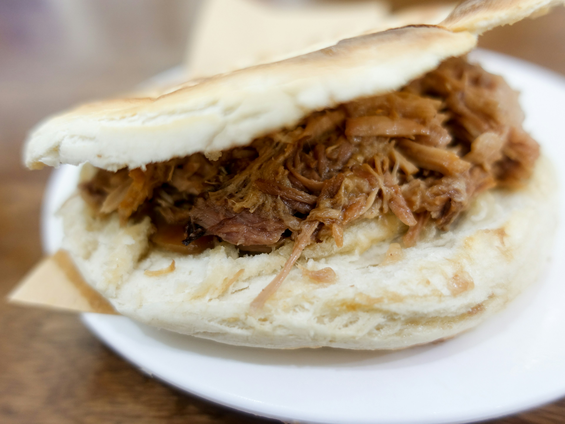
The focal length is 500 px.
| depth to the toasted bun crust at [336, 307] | 115mm. |
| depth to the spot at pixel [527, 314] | 127mm. |
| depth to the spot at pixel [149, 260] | 134mm. |
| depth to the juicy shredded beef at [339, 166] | 128mm. |
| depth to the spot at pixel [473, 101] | 142mm. |
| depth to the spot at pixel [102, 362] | 145mm. |
